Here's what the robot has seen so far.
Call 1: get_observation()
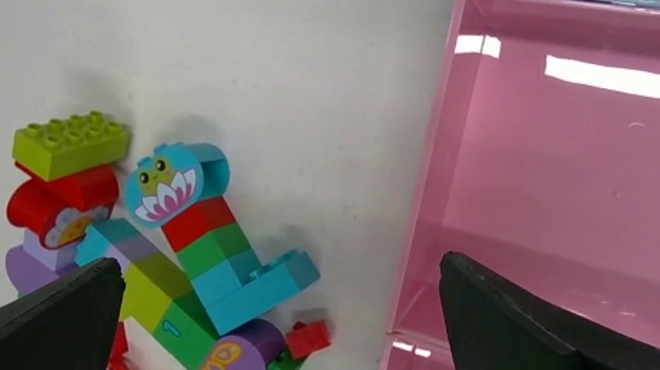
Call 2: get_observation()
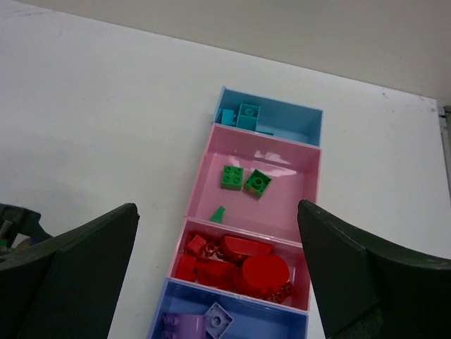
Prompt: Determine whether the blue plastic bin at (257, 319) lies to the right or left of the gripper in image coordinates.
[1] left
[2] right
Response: 2

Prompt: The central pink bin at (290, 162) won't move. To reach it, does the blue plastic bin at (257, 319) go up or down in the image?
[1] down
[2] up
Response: 2

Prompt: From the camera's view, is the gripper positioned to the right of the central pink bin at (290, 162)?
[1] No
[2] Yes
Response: 1

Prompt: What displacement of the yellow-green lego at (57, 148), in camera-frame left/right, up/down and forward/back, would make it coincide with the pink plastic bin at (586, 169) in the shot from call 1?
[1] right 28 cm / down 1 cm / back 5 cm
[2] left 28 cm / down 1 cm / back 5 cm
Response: 1

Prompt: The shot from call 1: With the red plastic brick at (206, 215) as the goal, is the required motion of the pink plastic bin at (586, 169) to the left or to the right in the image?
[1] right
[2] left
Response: 2

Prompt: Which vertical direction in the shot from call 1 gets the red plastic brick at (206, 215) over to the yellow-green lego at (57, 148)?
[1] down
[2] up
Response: 2

